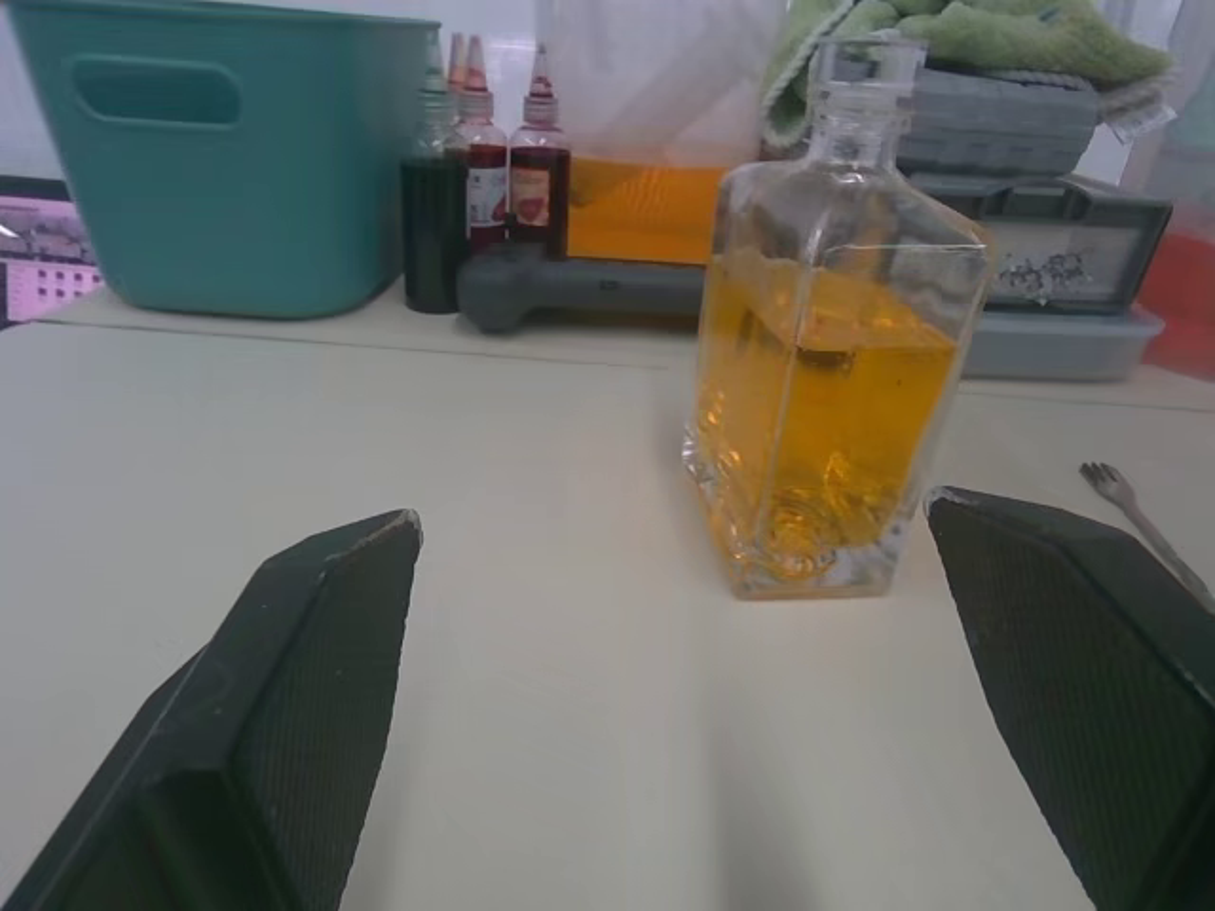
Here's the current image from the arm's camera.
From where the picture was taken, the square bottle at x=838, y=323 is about 20 cm away.
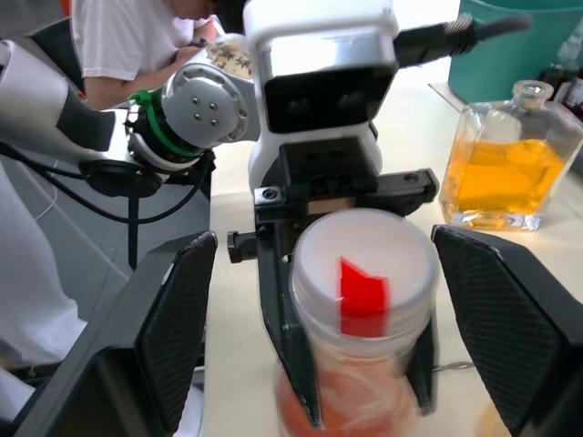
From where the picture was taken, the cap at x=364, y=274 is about 9 cm away.
